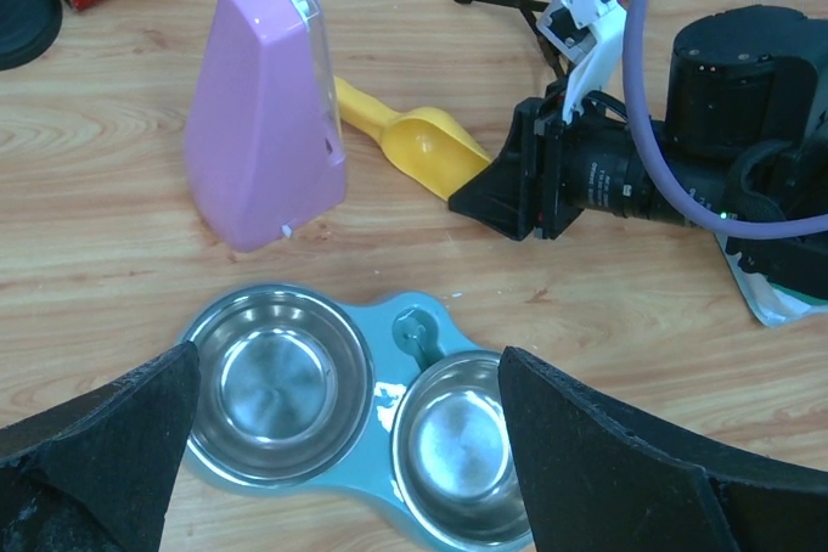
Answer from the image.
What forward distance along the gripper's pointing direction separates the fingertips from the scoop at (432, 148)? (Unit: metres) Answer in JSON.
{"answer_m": 0.282}
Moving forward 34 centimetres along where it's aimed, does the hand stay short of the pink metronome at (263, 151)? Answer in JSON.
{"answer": false}
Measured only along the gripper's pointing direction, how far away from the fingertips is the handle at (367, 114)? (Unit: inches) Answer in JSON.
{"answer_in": 11.9}
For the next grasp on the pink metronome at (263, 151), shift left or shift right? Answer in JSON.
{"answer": "left"}
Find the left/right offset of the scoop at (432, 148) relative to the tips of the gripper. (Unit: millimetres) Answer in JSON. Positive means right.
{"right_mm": 64}
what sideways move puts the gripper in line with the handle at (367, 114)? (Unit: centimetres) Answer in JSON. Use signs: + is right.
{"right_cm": 1.2}
